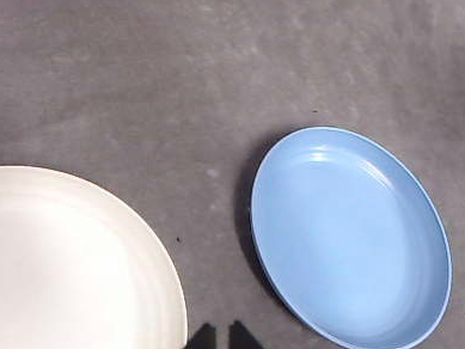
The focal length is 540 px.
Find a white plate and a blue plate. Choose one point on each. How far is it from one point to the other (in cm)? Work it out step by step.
White plate: at (11, 302), depth ≈ 34.4 cm
Blue plate: at (350, 238), depth ≈ 47.4 cm
Gap in the image plane ≈ 24.7 cm
Depth gap = 47.4 − 34.4 = 13.0 cm
Straight-line distance = √(gap in the image plane² + depth gap²) = √(24.7² + 13.0²) = 27.9 cm
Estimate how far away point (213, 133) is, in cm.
46.2
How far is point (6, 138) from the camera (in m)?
0.386
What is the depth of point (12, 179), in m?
0.356
